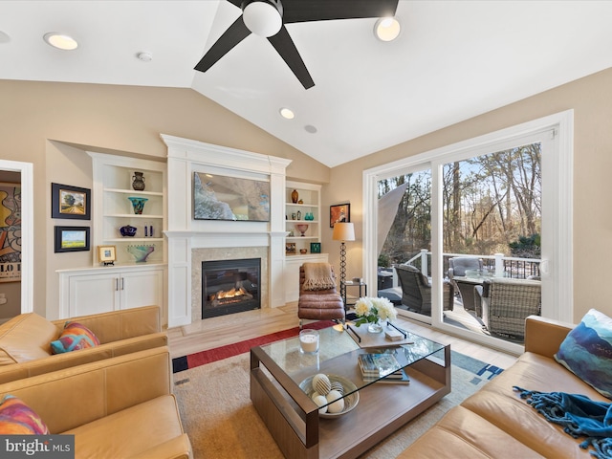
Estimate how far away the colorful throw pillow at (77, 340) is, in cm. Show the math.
Edges: (50, 347), (97, 337)
Real size ~ 29.5 cm
Apparent size = sqrt((97 - 50)**2 + (347 - 337)**2) = 48 px
Focal length ~ 240 px
Depth = focal length * real size / apparent size = 240 * 29.5 / 48 = 147.5 cm
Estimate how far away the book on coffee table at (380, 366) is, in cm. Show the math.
Edges: (359, 367), (399, 365)
Real size ~ 29.9 cm
Apparent size = sqrt((399 - 359)**2 + (367 - 365)**2) = 40 px
Depth = focal length * real size / apparent size = 240 * 29.9 / 40 = 179.4 cm
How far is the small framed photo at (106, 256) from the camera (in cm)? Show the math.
Edges: (106, 245), (106, 265)
Real size ~ 25.9 cm
Apparent size = 265 - 245 = 20 px
Depth = focal length * real size / apparent size = 240 * 25.9 / 20 = 310.8 cm
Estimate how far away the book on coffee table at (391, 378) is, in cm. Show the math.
Edges: (376, 380), (410, 381)
Real size ~ 26.1 cm
Apparent size = sqrt((410 - 376)**2 + (381 - 380)**2) = 34 px
Depth = focal length * real size / apparent size = 240 * 26.1 / 34 = 184.2 cm
